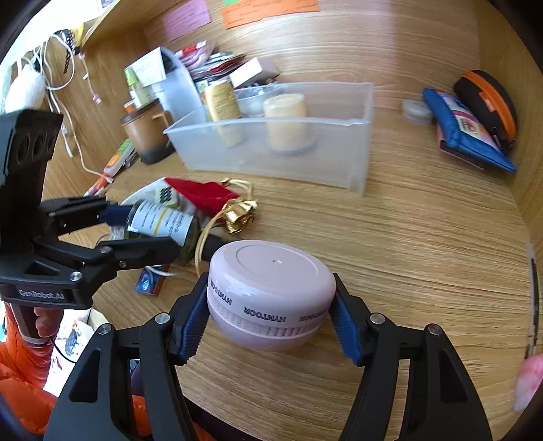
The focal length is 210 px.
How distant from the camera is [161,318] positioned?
0.071m

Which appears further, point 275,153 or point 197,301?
point 275,153

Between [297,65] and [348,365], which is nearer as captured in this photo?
[348,365]

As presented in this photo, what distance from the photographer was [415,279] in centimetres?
12.4

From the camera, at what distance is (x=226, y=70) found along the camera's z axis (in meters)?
0.321

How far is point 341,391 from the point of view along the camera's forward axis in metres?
0.090

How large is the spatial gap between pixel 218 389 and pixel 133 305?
0.375 feet

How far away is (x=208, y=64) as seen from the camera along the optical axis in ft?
1.050

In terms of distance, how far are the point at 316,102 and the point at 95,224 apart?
323mm

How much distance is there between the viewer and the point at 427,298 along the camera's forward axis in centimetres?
11.1

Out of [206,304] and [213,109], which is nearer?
[206,304]

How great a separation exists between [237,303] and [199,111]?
31.6 cm

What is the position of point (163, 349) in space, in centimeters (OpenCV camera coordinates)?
(-3.6, 4.2, 5.6)

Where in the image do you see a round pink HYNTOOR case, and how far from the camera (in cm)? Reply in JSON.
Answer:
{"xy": [272, 292], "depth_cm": 7.3}

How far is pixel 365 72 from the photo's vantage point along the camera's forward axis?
11.23 inches

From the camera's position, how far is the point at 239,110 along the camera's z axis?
28.0 cm

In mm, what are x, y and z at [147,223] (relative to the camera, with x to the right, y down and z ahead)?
(-84, -2, 130)

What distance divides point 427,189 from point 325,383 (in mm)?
205
